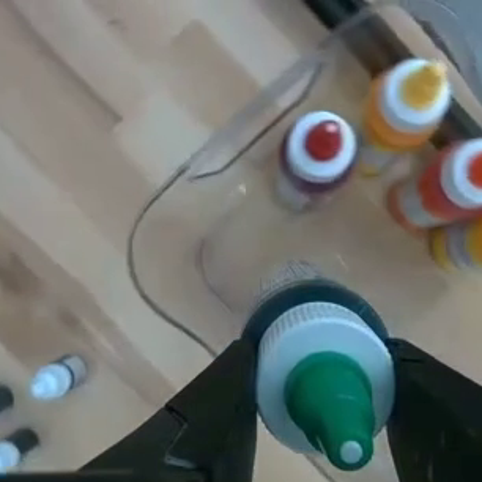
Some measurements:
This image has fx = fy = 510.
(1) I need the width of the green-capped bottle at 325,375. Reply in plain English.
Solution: Width-wise, the green-capped bottle at 325,375 comes in at 3.3 centimetres.
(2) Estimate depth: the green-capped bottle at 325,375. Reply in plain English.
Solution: The camera is separated from the green-capped bottle at 325,375 by 8.6 centimetres.
